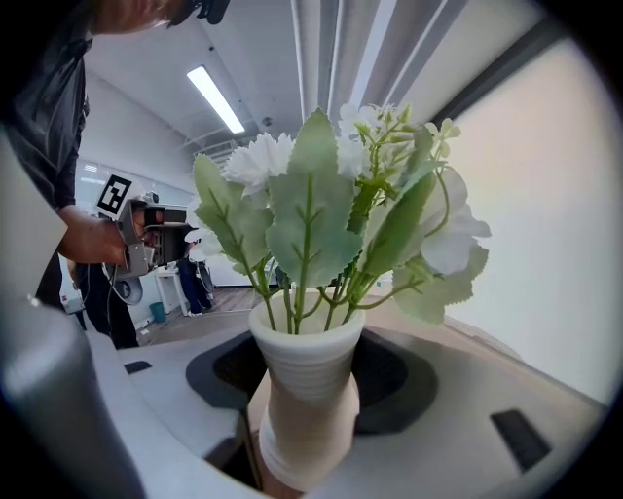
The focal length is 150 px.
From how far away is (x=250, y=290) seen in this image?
9.358ft

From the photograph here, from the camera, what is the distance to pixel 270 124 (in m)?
1.774

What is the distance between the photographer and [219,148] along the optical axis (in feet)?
7.023

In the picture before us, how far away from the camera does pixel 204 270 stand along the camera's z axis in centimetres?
150.9
